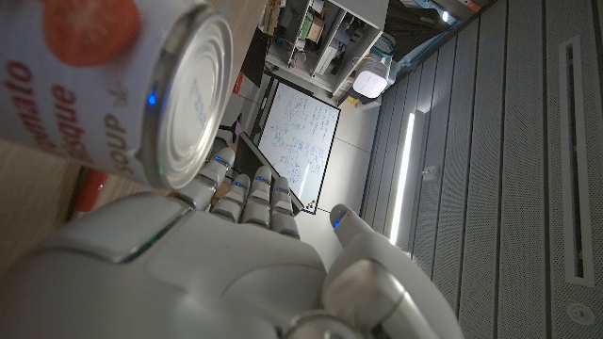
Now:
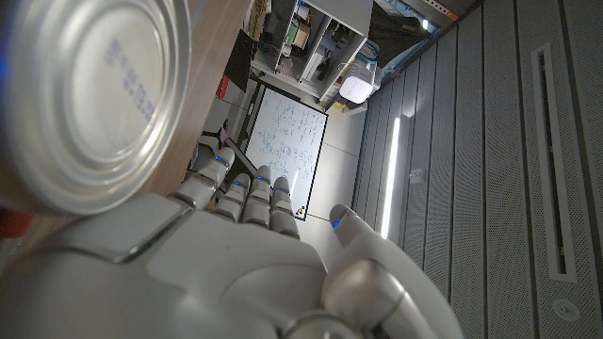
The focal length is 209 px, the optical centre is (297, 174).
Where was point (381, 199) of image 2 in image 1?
[392, 195]
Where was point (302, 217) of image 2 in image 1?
[312, 211]
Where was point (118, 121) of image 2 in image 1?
[189, 129]
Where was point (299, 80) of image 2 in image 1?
[312, 74]
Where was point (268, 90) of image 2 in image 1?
[281, 85]
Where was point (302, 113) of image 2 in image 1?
[315, 107]
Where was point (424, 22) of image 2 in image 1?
[444, 13]
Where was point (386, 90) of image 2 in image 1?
[401, 85]
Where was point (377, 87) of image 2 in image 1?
[392, 81]
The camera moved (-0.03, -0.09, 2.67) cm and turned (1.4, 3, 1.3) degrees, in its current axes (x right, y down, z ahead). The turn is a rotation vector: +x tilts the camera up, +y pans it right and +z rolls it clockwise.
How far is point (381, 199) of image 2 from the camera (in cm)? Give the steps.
In image 1: (392, 195)
Lens distortion: small
Corrected for the turn = (392, 195) rotated by (-1.4, -3, -1.3) degrees = (380, 198)
Disparity in x = 380 - 381 = -1 px, too small to triangulate
Depth ≈ 216.4 cm
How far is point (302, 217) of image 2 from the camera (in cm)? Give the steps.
In image 1: (312, 211)
Lens distortion: small
Corrected for the turn = (312, 211) rotated by (-1.4, -3, -1.3) degrees = (302, 216)
Disparity in y = 216 - 217 = -1 px, too small to triangulate
Depth ≈ 219.4 cm
